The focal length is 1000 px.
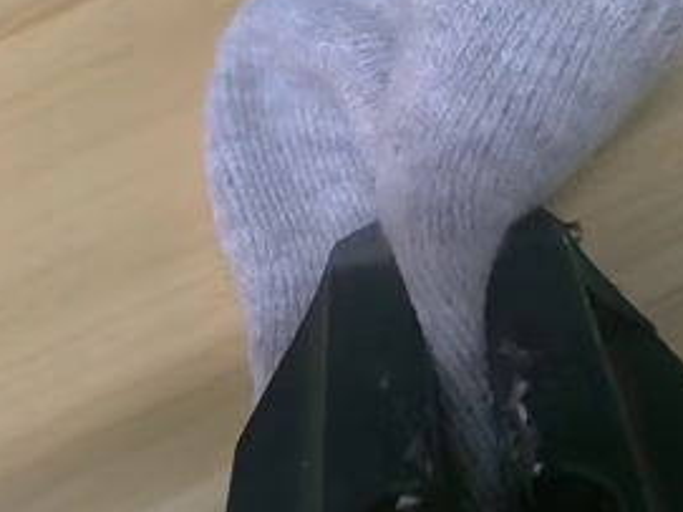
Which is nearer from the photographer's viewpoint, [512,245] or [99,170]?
[512,245]

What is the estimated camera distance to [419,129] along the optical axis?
8.6cm

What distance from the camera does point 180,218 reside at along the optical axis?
112mm

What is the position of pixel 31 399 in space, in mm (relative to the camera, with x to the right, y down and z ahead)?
(-34, 15, 109)

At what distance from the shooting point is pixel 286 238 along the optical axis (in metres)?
0.098

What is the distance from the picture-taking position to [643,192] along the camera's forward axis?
4.28 inches

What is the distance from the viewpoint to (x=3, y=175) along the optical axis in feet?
0.386

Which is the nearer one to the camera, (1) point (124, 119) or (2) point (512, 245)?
(2) point (512, 245)

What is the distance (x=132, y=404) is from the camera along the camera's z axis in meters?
0.107

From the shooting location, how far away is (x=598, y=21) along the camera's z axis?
8.6 cm

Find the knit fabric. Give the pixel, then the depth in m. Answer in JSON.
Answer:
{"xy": [502, 11], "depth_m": 0.086}

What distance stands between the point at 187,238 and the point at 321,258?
2.1 cm

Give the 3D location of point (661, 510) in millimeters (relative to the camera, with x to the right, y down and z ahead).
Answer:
(20, 16, 62)

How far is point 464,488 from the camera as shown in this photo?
0.240 feet

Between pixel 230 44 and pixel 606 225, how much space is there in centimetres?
4.8

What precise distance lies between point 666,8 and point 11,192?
0.075 m
